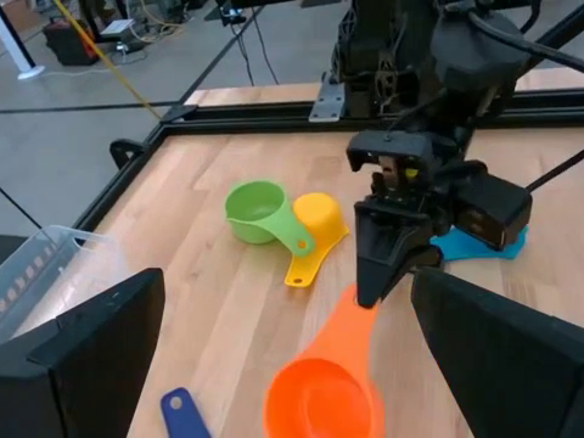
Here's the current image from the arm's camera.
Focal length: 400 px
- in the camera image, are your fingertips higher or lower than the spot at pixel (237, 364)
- Higher
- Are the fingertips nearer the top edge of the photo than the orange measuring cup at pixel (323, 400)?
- Yes
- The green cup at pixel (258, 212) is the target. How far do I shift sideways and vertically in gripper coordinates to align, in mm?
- Left: 7 mm and down: 108 mm
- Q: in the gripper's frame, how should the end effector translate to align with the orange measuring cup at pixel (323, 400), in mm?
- Right: 42 mm and down: 180 mm
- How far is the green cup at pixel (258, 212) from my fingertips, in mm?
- 407 mm
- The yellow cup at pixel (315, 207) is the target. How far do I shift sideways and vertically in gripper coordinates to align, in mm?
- Right: 61 mm and down: 89 mm
